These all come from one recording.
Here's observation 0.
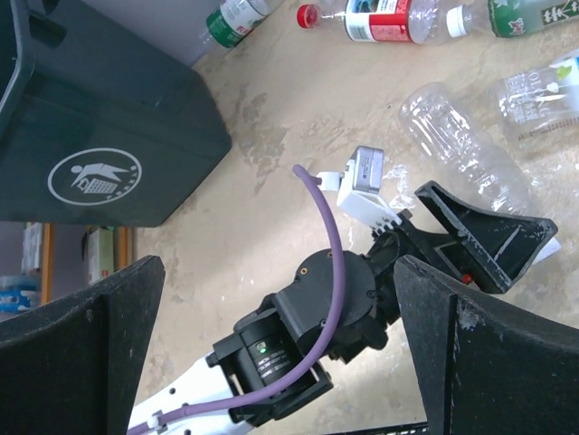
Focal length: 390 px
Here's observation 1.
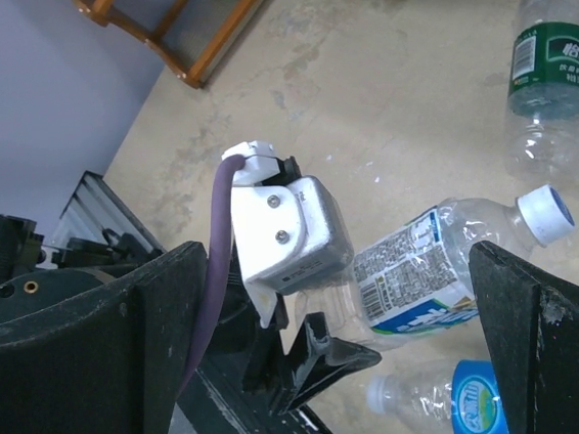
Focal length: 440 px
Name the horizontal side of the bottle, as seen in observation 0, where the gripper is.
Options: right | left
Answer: left
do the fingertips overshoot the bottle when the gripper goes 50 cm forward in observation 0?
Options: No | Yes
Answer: Yes
